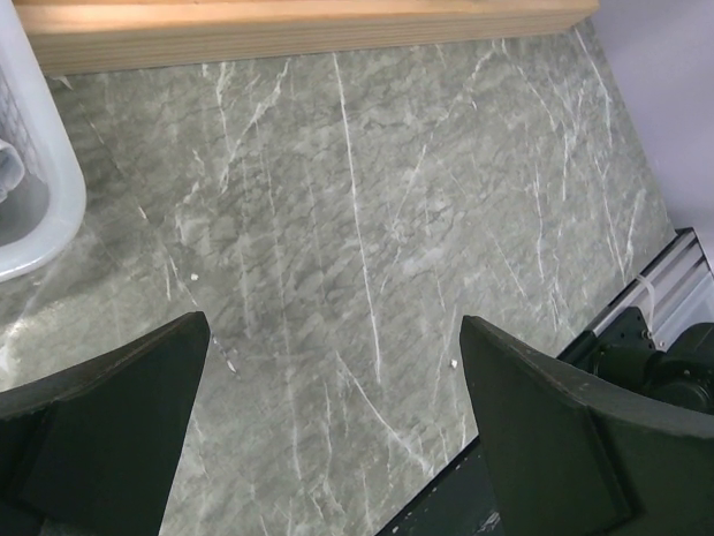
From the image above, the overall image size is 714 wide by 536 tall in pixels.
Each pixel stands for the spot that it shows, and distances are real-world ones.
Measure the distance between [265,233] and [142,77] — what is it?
0.140 metres

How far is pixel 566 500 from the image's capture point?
0.077m

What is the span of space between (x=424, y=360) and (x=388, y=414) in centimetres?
5.8

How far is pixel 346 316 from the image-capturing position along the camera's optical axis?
0.375 meters

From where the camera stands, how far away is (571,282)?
512 millimetres

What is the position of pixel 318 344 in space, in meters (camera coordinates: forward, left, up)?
(0.361, 0.031, -0.061)

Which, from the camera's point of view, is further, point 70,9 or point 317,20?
point 317,20

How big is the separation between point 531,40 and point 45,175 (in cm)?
51.9

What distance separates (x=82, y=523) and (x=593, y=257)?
0.564m

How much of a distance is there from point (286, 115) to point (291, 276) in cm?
13.1

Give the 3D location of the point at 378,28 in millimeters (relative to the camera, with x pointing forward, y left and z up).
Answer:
(380, -18, 202)

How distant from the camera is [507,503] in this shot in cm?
10.5

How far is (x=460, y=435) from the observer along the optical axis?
0.419 metres

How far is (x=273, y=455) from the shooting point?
33.5 centimetres

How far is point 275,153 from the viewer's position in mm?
360

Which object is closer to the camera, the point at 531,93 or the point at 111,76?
the point at 111,76

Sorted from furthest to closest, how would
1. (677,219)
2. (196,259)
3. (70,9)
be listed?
1. (677,219)
2. (196,259)
3. (70,9)

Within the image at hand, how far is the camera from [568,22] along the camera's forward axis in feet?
1.684

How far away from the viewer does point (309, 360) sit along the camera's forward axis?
0.356 metres

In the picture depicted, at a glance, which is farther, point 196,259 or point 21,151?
point 196,259

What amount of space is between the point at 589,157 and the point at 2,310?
0.594 meters

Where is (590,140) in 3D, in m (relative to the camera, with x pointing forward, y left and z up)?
(0.555, -0.287, 0.157)

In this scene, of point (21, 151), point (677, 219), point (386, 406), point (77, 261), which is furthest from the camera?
point (677, 219)
